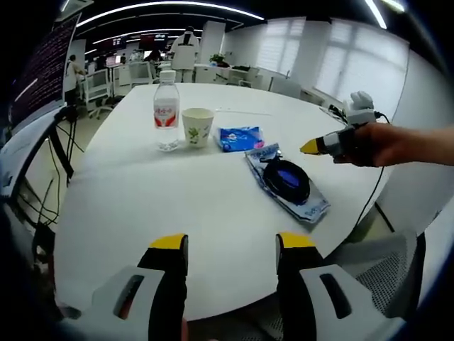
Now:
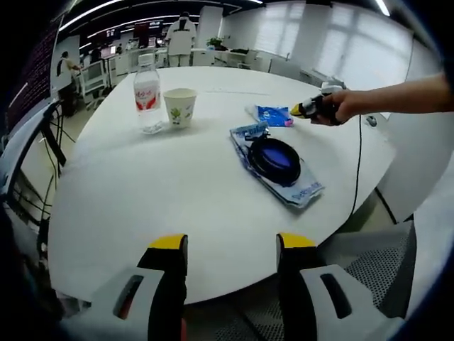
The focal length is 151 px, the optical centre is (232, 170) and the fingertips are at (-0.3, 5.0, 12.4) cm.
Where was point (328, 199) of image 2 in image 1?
[334, 215]
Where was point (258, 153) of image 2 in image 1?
[273, 174]
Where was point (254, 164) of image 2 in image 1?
[270, 185]
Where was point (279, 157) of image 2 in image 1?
[291, 178]
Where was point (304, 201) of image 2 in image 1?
[315, 217]
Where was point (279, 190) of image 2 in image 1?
[293, 208]
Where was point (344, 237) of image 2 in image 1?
[348, 247]
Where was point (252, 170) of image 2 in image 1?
[268, 191]
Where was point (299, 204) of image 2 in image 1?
[311, 219]
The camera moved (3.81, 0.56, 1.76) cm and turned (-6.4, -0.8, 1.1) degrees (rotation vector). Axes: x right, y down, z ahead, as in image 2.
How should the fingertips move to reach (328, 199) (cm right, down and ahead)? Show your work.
Match in image 1: (334, 215)
Lens distortion: too large to triangulate
Depth by eye ≈ 25.7 cm
Right of the camera ≈ 19.7 cm
Down from the camera ≈ 6.1 cm
From the fingertips = (right, down, depth) − fingertips = (19.7, 6.1, 25.7) − (-0.3, 5.0, 12.4) = (20.0, 1.1, 13.3) cm
Between the fingers? no
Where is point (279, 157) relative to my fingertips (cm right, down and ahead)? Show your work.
Match in image 1: (291, 178)
Lens distortion: too large to triangulate
Depth by eye ≈ 27.6 cm
Right of the camera ≈ 8.9 cm
Down from the camera ≈ -2.4 cm
From the fingertips = (right, down, depth) − fingertips = (8.9, -2.4, 27.6) − (-0.3, 5.0, 12.4) = (9.2, -7.4, 15.2) cm
Between the fingers? no
